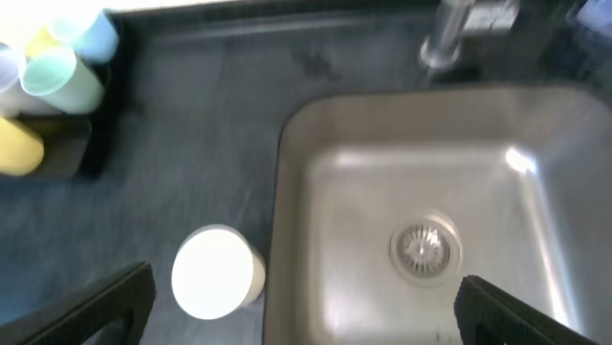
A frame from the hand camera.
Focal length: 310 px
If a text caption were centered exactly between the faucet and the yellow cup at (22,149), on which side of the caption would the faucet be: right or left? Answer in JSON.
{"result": "right"}
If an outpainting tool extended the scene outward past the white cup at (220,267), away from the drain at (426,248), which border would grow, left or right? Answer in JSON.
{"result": "left"}
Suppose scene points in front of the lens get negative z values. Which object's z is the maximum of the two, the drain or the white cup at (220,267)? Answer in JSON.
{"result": "the white cup"}
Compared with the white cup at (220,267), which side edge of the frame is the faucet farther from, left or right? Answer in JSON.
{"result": "left"}
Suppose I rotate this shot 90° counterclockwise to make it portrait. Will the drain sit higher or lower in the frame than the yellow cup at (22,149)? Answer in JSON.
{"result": "higher"}
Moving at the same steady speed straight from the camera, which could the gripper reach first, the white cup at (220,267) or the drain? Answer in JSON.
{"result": "the white cup"}
